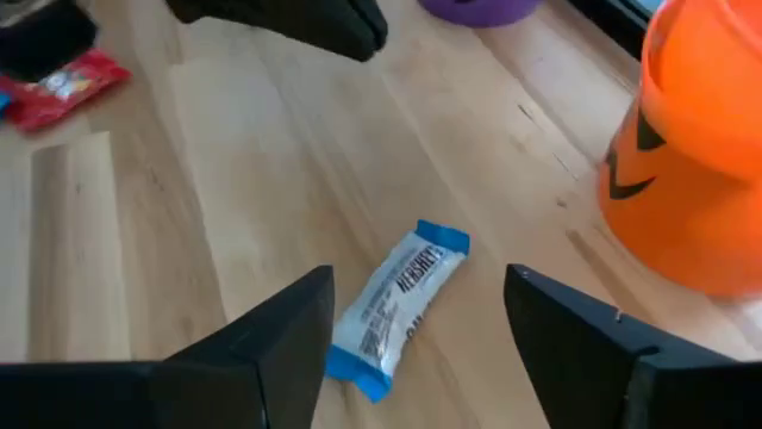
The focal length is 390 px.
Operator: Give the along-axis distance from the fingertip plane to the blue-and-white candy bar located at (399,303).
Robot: 5.2cm
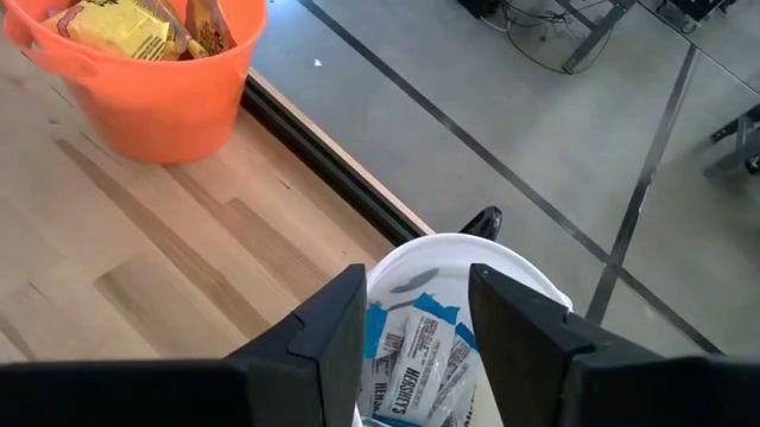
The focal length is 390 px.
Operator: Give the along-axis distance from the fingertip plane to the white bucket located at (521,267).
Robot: 11.5cm
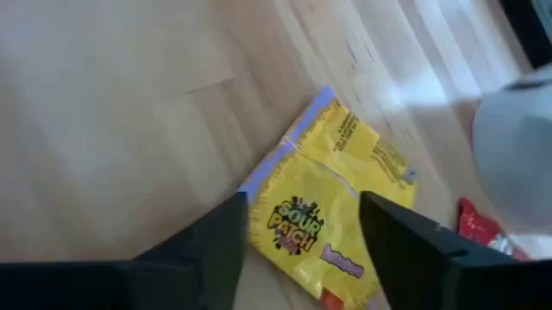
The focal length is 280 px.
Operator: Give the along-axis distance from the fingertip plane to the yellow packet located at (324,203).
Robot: 1.2cm
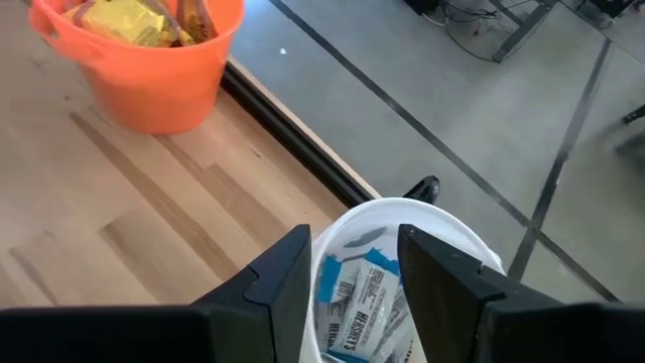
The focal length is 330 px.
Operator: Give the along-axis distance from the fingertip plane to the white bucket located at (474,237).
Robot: 10.9cm
